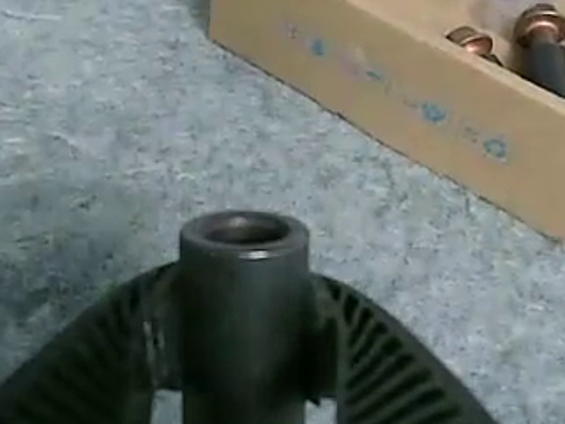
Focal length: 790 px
1. depth from camera for the black sleeve at <242, 382>
Report lengths in centimetres. Round it. Digits only.
12
2. Of the surface at <34, 301> and the surface at <484, 175>, which sits deeper in the scene?
surface at <484, 175>
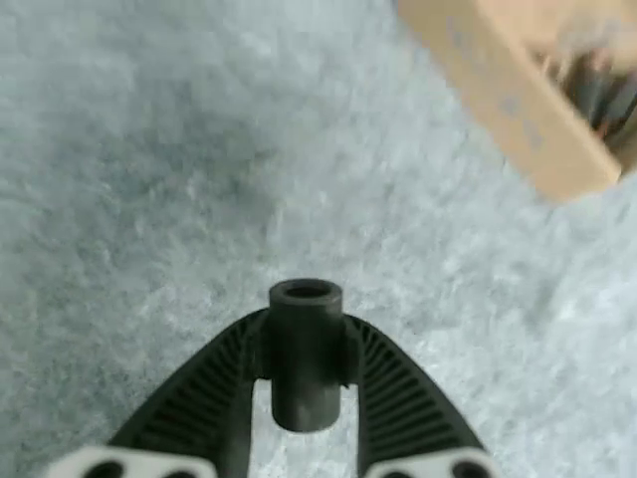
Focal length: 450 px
3. depth from camera for the surface at <300, 89>
Report lengths in centimetres. Round it. Digits only.
24
4. Of the cardboard box at <498, 100> and the sleeve at <306, 382>, which sits deeper in the scene?
cardboard box
